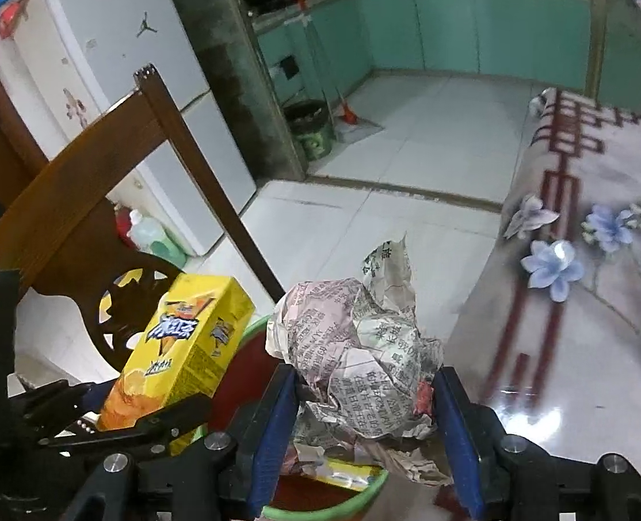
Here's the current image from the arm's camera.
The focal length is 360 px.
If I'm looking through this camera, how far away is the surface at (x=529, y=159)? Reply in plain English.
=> 364 millimetres or so.
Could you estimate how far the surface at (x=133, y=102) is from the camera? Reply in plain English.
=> Maybe 352 millimetres.
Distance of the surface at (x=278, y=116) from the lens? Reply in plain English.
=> Looks like 1513 millimetres.
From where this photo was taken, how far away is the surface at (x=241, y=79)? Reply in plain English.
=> It's roughly 1416 millimetres from the lens.
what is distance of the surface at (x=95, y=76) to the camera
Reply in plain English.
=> Around 922 millimetres.
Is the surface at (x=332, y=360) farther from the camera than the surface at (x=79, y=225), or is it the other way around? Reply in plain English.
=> The surface at (x=79, y=225) is the more distant one.
